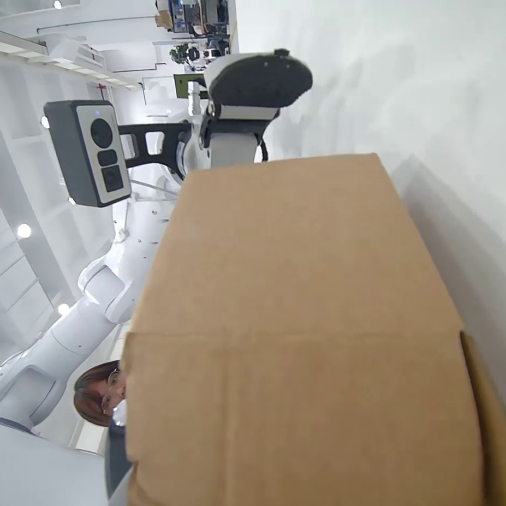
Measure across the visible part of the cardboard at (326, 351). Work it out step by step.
Physical size ~ 7.1 cm
Opposite edges: (122, 359), (461, 346)
Size in the image = sqrt((461 - 122)**2 + (359 - 346)**2) = 339 px
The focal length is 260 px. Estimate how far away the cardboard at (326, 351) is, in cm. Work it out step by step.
Distance = focal length * physical size / size in the image = 260 * 7.1 / 339 = 5.4 cm
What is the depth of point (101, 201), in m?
0.17
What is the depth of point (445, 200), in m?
0.08
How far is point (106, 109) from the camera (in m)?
0.16
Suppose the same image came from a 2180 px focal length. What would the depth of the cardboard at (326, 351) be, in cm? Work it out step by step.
Distance = focal length * physical size / size in the image = 2180 * 7.1 / 339 = 45.7 cm
